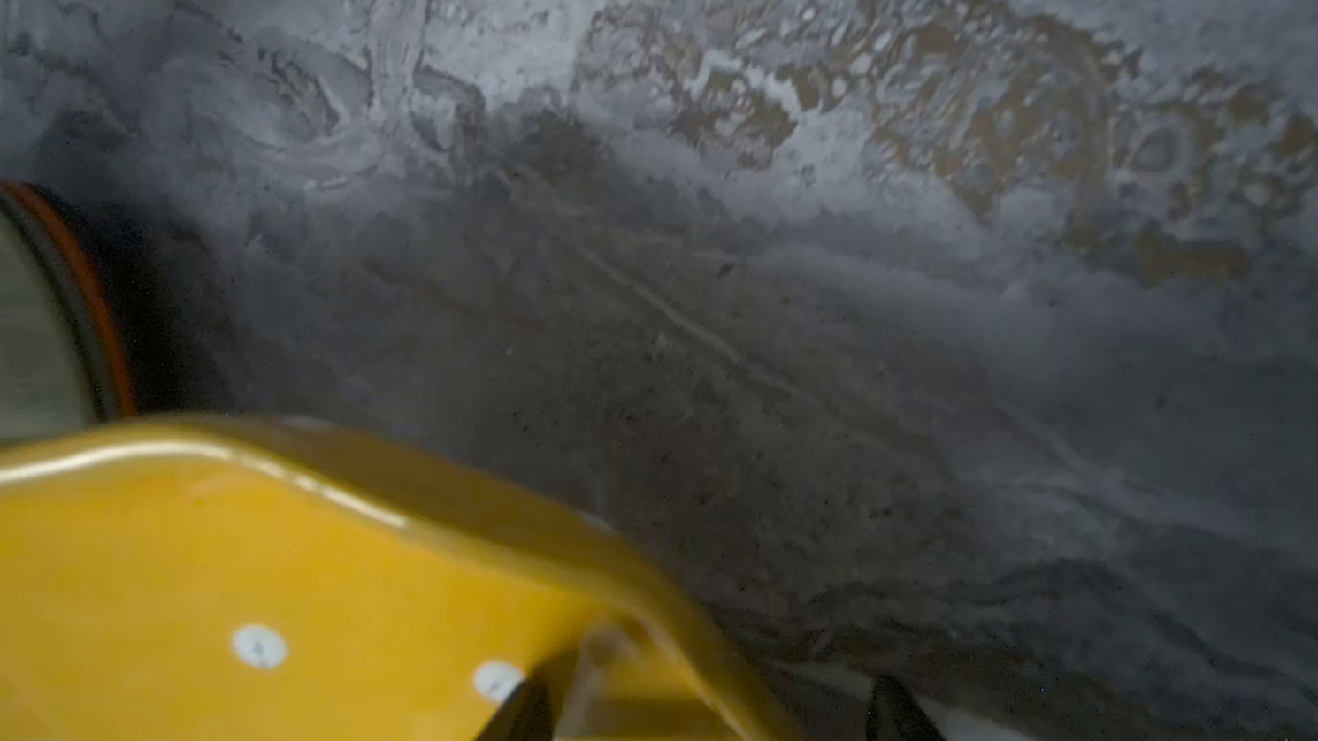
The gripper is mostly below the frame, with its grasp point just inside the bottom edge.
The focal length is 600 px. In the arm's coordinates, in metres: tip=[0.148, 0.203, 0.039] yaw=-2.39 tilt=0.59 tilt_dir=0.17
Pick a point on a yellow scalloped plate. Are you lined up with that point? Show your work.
Yellow scalloped plate: pixel (213, 621)
Going straight down, the gripper lands at: (697, 712)
Error right in the image ~ -0.061 m
Error up in the image ~ 0.016 m
Image right, in the arm's axes = (cos(yaw), sin(yaw)) = (cos(-2.39), sin(-2.39)) = (-0.731, -0.683)
Image up, in the arm's axes = (-sin(yaw), cos(yaw)) = (0.683, -0.731)
Move = error right * image right + error up * image up = -0.061 * (-0.731, -0.683) + 0.016 * (0.683, -0.731) = (0.056, 0.030) m
Goal = tip + move = (0.148, 0.203) + (0.056, 0.030) = (0.204, 0.233) m
Length of the move = sqrt(0.056**2 + 0.030**2) = 0.064 m
Lined up (within 0.02 m)? 0.064 >= 0.02, so no
